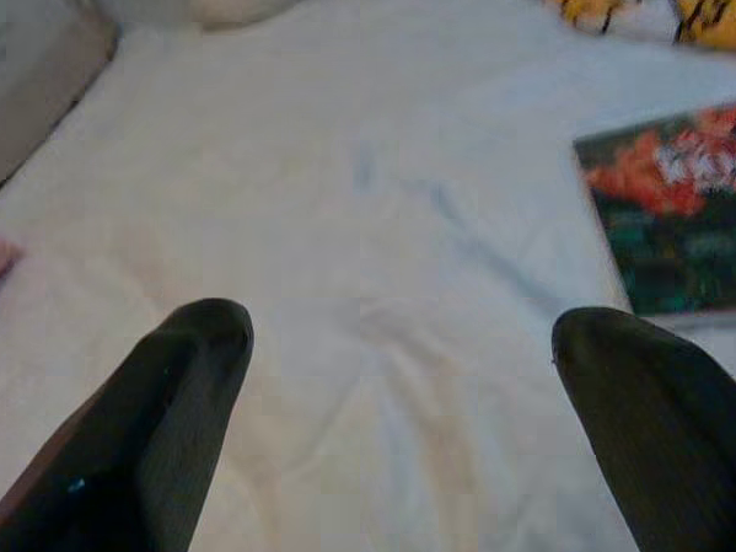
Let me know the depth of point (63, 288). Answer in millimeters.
454 mm
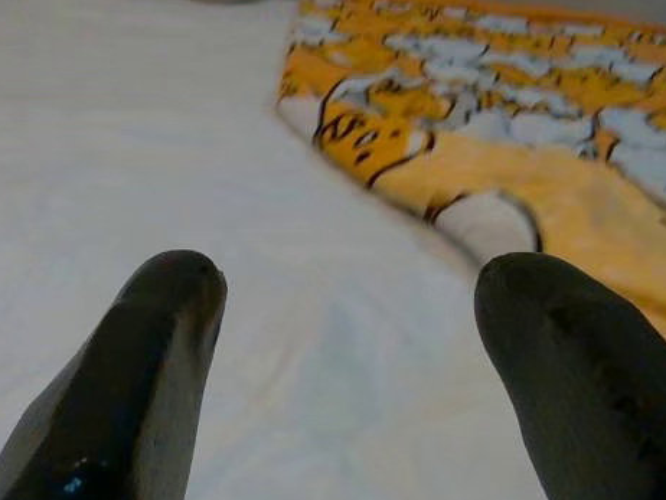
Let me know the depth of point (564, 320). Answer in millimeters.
79 mm
